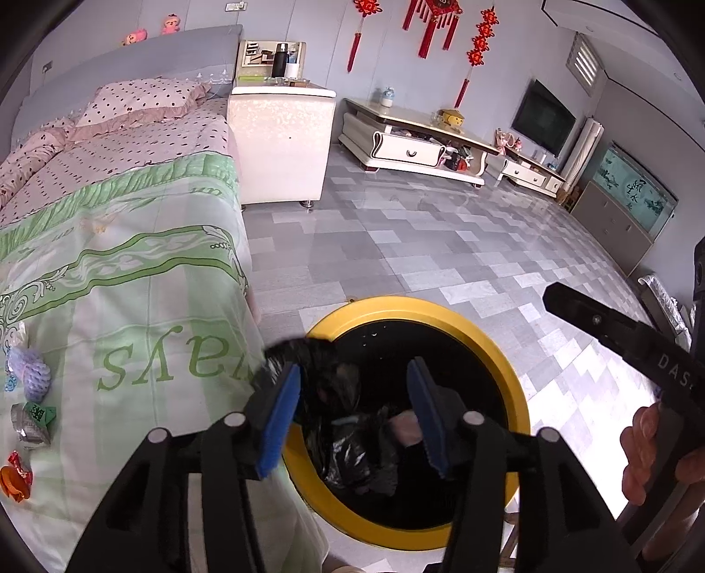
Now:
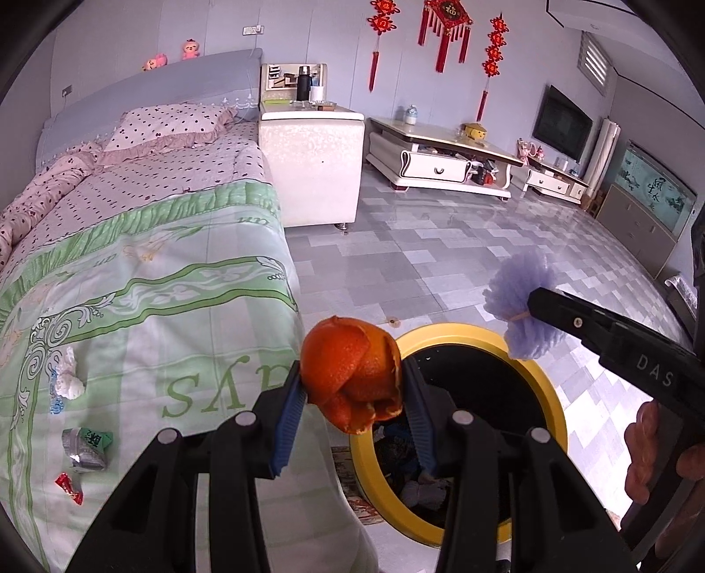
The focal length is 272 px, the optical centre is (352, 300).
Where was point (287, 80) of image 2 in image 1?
[264, 57]
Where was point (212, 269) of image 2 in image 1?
[158, 238]
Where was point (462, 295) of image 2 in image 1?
[427, 276]
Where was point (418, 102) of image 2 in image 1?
[396, 84]
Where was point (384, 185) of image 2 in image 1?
[354, 165]
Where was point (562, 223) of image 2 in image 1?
[536, 214]
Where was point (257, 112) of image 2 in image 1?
[230, 88]
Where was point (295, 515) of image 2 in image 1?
hidden
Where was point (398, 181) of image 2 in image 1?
[368, 162]
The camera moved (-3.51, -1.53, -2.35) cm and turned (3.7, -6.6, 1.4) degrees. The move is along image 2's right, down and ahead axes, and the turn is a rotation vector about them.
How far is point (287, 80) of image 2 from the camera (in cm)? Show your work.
Same point in image 1: (264, 57)
Lens distortion: too large to triangulate
Depth ≈ 137.4 cm
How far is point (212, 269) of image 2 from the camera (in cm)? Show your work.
Same point in image 1: (158, 238)
Lens distortion: too large to triangulate
Depth ≈ 37.8 cm
